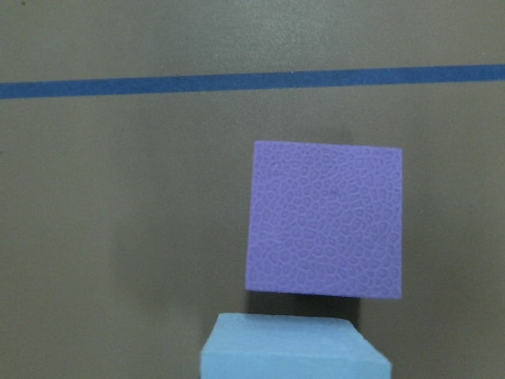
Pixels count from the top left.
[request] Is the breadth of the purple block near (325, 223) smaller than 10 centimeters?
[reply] Yes.
